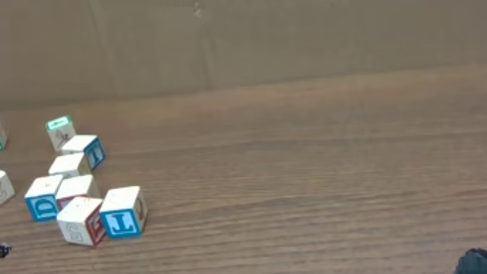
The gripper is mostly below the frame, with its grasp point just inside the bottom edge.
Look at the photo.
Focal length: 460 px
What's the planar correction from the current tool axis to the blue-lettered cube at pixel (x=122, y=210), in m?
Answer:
The gripper should go 0.095 m left and 0.171 m down.
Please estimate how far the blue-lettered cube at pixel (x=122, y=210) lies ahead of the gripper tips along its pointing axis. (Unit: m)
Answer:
0.240 m more.
